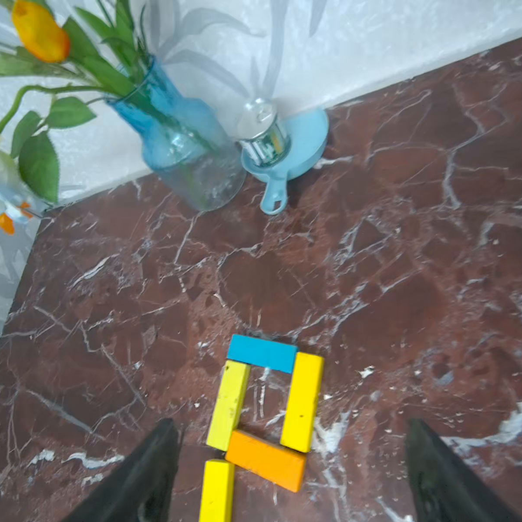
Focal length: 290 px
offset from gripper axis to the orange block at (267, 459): Left: 23 millimetres, down: 226 millimetres.
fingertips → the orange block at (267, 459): 262 millimetres.
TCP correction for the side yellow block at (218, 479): Left: 78 millimetres, down: 255 millimetres.
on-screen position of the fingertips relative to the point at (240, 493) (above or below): Above.
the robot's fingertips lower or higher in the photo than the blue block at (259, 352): Lower.
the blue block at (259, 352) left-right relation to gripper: Left.
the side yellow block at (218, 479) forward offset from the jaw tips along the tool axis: 126 millimetres.
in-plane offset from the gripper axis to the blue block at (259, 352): Left: 38 millimetres, down: 165 millimetres.
